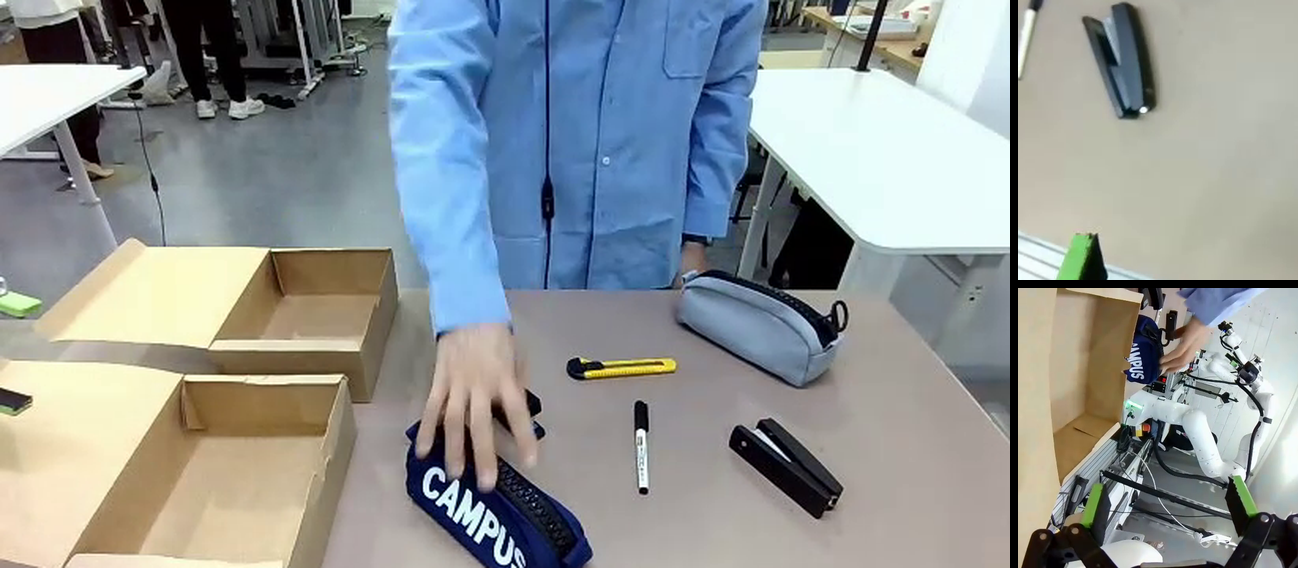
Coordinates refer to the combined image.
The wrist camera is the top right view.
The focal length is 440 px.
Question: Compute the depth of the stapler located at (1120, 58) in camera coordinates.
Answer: The distance between the camera and the stapler located at (1120, 58) comes out to 17.1 in.

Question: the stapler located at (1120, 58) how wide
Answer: The real-world width of the stapler located at (1120, 58) is close to 2.1 in.

